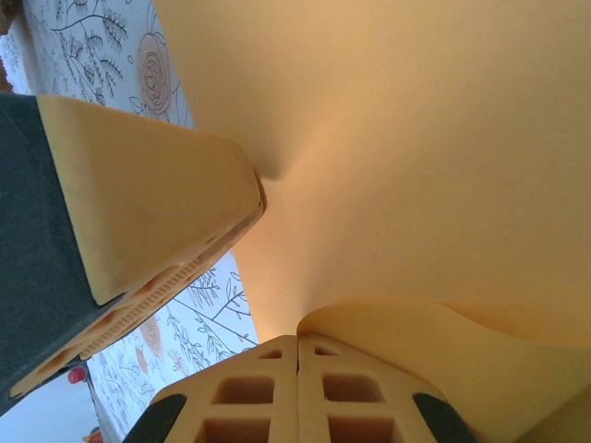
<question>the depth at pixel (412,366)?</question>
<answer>The camera is 2.6 inches from pixel (412,366).</answer>
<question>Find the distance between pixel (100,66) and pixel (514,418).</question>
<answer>Best guess: 7.5 inches.</answer>
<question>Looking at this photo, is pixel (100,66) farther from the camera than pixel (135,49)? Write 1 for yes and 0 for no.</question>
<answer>1</answer>
